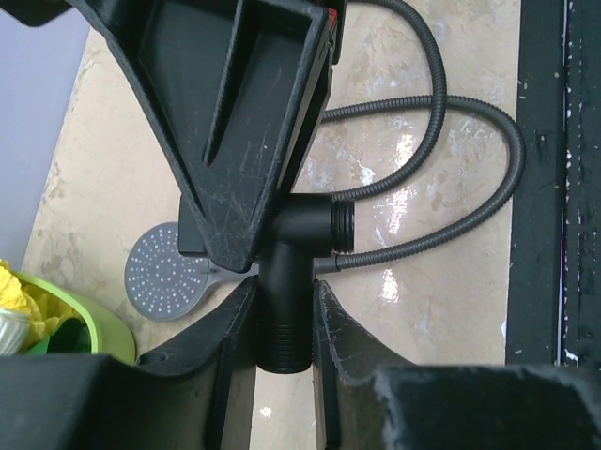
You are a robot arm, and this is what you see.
distance left right from fingers to the pipe fitting located at (302, 230) in millimetres? Roughly is fine. Answer in a sentence.
Seen from the wrist camera, the pipe fitting located at (302, 230) is offset from the fingertips by 7 millimeters to the right.

